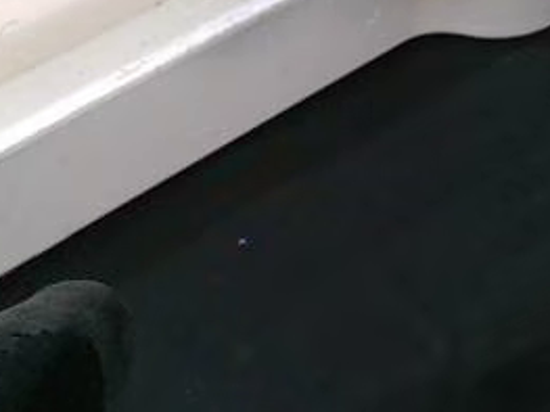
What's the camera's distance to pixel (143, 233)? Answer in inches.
approximately 8.5 in

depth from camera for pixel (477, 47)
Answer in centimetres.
approximately 24.6 cm

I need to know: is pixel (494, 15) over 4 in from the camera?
yes

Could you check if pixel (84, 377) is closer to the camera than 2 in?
no

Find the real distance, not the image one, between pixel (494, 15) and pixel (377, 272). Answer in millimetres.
approximately 86 mm

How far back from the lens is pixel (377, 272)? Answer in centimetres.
approximately 21.1 cm

